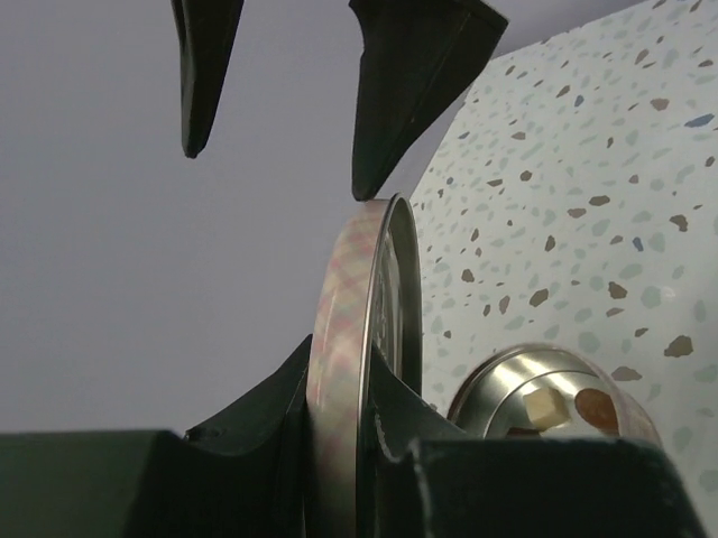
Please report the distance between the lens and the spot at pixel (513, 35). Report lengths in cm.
About 69.3 centimetres.

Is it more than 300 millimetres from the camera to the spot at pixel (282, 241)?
Yes.

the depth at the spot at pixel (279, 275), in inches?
About 24.7 inches.

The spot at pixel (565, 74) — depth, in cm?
About 56.3 centimetres.

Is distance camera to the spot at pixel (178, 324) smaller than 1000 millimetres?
Yes.

